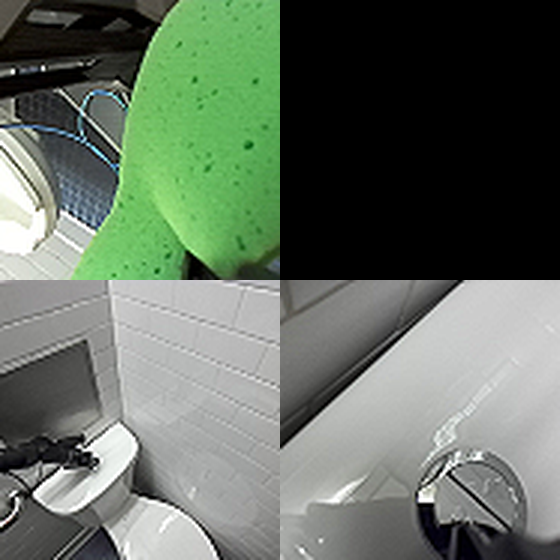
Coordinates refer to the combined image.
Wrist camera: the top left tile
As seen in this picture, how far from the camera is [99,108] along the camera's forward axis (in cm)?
56.9

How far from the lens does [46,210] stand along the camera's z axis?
26.47 inches

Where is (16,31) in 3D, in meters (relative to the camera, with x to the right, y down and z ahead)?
(-0.075, -0.067, 0.168)

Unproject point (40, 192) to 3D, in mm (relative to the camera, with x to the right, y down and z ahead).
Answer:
(-241, 127, 660)

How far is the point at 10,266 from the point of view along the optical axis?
3.655 feet

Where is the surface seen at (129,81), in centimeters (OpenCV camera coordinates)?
(-1.6, -9.7, 43.9)

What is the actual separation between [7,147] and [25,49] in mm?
527

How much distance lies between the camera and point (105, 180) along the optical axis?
1.007m

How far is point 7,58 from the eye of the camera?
0.168 meters

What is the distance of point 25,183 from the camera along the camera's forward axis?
639mm

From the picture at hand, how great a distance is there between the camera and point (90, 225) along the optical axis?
117.9 cm

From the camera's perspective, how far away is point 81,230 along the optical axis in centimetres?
120.9

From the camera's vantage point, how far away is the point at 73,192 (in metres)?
1.150

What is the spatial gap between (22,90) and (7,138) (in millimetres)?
414

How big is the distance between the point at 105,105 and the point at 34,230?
0.395 metres
